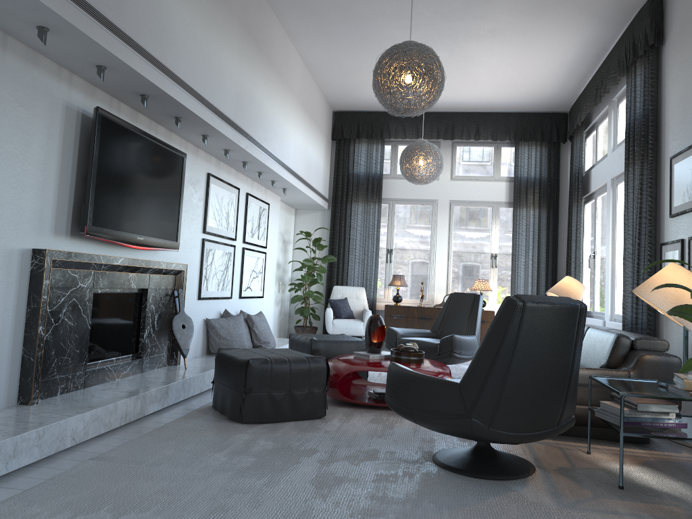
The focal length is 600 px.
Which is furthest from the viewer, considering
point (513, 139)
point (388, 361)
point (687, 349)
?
point (513, 139)

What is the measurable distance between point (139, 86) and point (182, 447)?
199 cm

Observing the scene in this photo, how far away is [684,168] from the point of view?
14.1 feet

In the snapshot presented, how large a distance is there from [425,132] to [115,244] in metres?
5.35

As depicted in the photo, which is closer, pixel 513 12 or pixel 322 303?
pixel 513 12

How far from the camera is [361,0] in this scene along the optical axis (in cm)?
522

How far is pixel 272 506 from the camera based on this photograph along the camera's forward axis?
7.13 feet

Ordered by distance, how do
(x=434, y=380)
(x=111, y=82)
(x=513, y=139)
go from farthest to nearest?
(x=513, y=139)
(x=111, y=82)
(x=434, y=380)

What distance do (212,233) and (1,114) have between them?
2.60 metres

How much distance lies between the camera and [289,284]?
26.6ft

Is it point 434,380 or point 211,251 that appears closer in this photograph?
point 434,380

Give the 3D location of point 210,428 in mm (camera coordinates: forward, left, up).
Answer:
(3266, 739, -1051)

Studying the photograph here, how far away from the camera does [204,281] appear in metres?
5.14

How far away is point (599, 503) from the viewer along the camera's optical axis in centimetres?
238

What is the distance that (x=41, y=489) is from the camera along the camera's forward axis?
221cm

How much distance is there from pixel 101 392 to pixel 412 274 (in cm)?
548

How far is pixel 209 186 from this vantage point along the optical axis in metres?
5.16

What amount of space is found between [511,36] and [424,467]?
444cm

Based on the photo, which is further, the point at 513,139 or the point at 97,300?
the point at 513,139

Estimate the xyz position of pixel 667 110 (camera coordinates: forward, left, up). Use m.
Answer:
(4.72, -2.53, 0.98)

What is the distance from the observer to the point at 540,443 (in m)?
3.29

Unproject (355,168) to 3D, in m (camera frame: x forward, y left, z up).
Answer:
(8.40, -0.13, 0.94)

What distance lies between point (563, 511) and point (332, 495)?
2.89 feet
